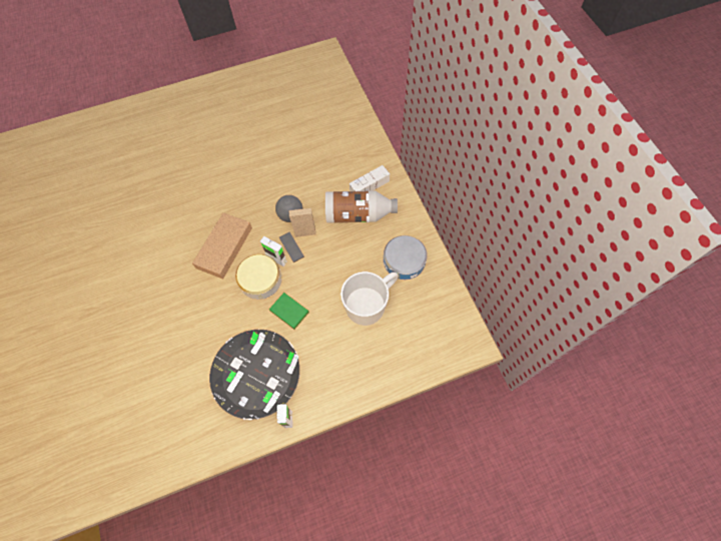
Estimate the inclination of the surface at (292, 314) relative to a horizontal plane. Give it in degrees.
roughly 0 degrees
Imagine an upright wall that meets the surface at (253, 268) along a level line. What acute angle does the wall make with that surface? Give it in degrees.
roughly 90 degrees
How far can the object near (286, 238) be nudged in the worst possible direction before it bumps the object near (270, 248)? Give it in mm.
roughly 10 mm
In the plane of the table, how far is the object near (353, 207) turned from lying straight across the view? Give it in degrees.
roughly 1 degree
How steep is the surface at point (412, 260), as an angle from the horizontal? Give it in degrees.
roughly 0 degrees
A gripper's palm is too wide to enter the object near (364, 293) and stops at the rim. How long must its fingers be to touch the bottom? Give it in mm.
roughly 61 mm
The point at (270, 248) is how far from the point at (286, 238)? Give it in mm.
roughly 78 mm
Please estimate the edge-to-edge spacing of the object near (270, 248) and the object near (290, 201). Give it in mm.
roughly 66 mm
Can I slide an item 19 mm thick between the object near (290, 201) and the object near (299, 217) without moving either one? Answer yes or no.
no
